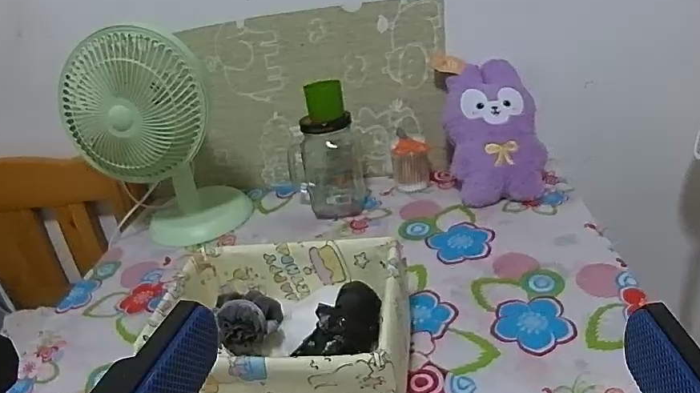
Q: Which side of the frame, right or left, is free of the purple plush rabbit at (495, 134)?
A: left
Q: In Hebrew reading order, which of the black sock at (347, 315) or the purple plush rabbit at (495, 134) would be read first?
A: the purple plush rabbit
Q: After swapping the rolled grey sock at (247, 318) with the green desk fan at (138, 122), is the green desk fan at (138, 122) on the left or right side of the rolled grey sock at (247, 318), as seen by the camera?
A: right
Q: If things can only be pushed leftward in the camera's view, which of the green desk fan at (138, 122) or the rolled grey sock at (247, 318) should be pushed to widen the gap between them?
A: the green desk fan
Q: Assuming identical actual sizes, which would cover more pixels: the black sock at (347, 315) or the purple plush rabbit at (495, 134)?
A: the black sock
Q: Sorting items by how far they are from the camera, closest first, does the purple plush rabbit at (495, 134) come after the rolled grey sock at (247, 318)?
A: yes
